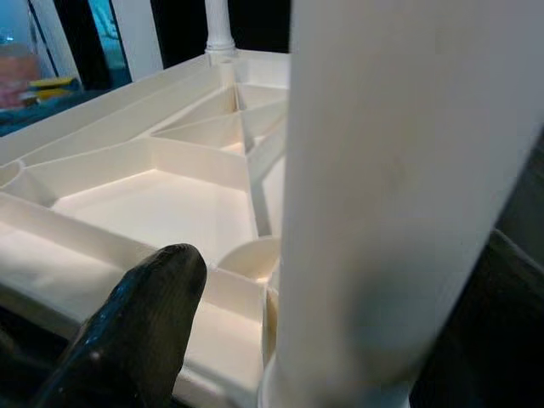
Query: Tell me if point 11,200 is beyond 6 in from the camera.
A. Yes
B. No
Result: A
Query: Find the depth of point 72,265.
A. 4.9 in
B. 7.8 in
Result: B
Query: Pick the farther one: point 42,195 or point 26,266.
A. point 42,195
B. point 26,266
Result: A
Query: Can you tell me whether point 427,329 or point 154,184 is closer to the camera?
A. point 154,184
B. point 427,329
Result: B
